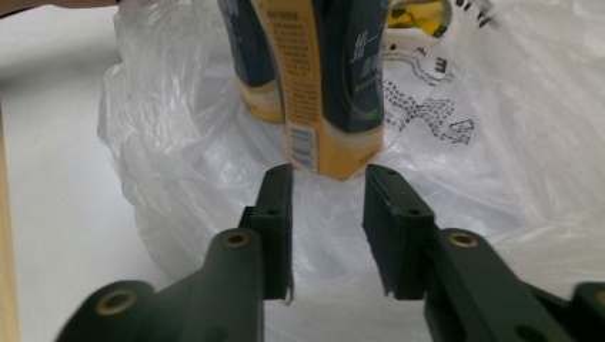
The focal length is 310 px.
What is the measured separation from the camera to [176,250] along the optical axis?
0.165 meters

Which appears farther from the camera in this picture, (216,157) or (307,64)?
(216,157)

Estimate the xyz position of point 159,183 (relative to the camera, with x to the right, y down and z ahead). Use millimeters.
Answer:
(-87, 8, 189)

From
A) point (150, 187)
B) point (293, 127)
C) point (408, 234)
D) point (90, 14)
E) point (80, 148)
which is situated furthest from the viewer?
point (90, 14)

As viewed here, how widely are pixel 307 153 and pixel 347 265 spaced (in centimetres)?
5.9

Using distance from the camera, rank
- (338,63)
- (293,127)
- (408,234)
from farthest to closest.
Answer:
1. (293,127)
2. (338,63)
3. (408,234)

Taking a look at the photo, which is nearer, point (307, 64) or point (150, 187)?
point (307, 64)

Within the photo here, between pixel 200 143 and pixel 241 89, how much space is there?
46 millimetres

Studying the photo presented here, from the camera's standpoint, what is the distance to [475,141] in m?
0.180

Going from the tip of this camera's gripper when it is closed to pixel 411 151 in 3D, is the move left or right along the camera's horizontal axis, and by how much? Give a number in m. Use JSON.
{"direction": "right", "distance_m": 0.055}

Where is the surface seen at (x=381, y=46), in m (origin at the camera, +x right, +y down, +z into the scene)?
(0.032, -0.051, 0.126)

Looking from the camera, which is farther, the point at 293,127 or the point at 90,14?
the point at 90,14

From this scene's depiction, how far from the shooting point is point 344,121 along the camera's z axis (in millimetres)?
141

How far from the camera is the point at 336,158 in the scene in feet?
0.516

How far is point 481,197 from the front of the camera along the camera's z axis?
0.161 m

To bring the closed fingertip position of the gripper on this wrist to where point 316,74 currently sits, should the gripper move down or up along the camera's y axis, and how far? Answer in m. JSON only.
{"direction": "up", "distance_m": 0.045}

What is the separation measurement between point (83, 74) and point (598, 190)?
0.391m

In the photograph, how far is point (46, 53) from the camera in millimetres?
324

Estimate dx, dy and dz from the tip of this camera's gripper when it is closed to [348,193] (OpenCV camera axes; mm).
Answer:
(17, 6, 59)

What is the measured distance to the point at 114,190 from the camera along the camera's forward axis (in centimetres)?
19.8

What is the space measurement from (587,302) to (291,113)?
11.8cm

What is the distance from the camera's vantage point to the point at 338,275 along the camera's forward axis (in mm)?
148

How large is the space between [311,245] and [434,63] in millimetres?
160

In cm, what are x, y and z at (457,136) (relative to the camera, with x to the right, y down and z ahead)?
(9.1, -2.0, 18.1)

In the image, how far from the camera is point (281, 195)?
8.4cm

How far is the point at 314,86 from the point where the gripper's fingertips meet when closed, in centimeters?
4.5
